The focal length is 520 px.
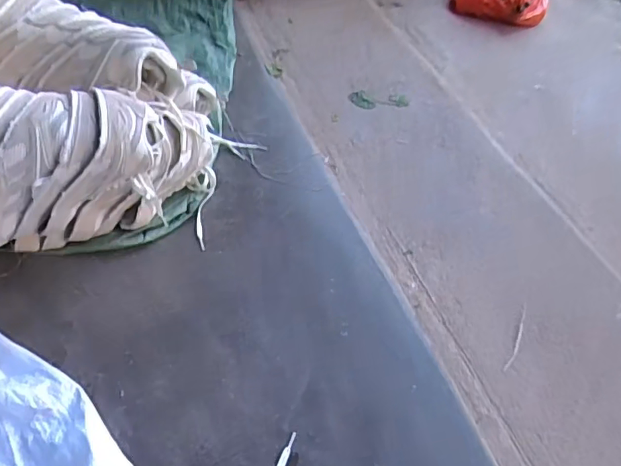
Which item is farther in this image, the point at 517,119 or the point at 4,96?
the point at 517,119

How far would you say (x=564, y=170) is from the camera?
1132mm

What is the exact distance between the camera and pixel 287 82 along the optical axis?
46.44 inches

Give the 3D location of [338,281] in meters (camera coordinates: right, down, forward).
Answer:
(0.045, 0.079, 0.855)

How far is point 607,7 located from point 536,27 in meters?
0.265

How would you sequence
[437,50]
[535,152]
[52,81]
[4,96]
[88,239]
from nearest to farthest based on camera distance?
[4,96]
[52,81]
[88,239]
[535,152]
[437,50]

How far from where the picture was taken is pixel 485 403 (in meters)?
0.772

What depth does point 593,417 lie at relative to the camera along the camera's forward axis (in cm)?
76.1

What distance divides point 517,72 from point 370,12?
1.403 feet

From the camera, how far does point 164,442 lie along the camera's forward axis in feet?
2.250

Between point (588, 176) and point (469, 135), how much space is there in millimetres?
267

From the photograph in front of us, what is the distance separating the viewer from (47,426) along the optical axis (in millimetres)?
669

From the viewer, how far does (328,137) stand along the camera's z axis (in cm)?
108.6

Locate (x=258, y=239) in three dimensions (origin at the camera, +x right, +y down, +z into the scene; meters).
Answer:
(-0.088, 0.011, 0.885)

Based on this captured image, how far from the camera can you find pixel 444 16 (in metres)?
1.427

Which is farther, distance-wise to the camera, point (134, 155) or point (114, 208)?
point (114, 208)

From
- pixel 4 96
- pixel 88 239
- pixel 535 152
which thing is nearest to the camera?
pixel 4 96

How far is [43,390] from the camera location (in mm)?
694

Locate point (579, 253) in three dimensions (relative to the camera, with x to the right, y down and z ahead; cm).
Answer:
(48.1, 3.6, 94.5)

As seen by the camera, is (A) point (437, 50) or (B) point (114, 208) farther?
(A) point (437, 50)

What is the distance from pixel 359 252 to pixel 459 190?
0.838 feet

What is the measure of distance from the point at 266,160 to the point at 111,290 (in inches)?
14.93

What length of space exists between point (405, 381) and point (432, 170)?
0.449 meters
